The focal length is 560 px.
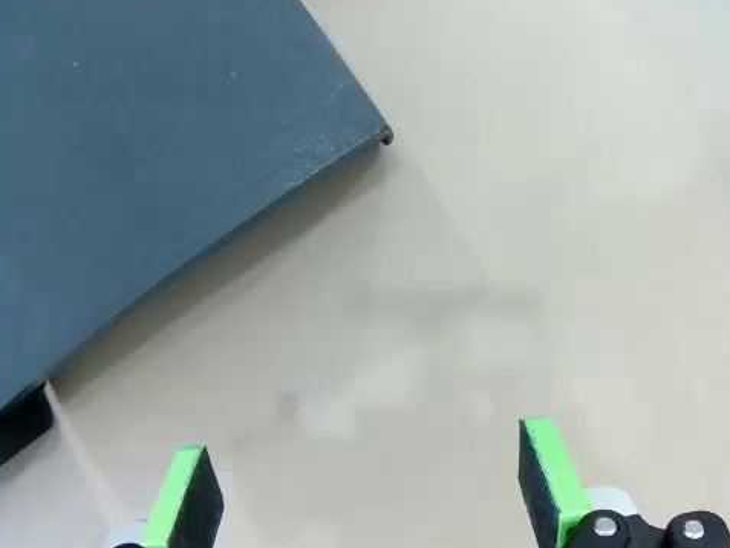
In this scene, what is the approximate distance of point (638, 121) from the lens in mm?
240

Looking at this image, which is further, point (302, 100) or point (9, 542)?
point (9, 542)

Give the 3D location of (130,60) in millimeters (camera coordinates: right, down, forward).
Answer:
(-91, -84, 194)

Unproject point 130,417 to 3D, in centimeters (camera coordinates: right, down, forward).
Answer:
(-11.9, 7.2, 25.9)

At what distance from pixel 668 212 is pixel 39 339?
0.285 metres

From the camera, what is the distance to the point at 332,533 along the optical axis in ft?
0.781

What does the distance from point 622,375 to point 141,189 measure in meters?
0.217

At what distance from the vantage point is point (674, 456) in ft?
0.720

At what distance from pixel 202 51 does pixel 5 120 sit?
0.308 feet

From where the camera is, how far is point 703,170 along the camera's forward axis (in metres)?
0.232

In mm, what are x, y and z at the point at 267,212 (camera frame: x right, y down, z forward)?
(-35, -23, 199)

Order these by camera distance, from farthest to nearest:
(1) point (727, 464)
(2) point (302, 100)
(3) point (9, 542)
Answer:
(3) point (9, 542), (1) point (727, 464), (2) point (302, 100)

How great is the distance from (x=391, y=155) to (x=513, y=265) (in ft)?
0.248

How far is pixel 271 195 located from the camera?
0.196 m

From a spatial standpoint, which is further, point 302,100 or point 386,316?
point 386,316

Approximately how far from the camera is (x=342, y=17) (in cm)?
26.8

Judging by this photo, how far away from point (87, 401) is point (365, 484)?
15.1cm

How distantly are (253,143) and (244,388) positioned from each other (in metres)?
0.117

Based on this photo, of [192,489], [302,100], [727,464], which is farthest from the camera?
[727,464]

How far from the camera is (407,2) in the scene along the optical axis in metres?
0.264

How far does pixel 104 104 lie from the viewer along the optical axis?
7.71 inches

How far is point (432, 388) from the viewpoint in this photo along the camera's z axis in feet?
0.787

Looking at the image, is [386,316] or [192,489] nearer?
[192,489]
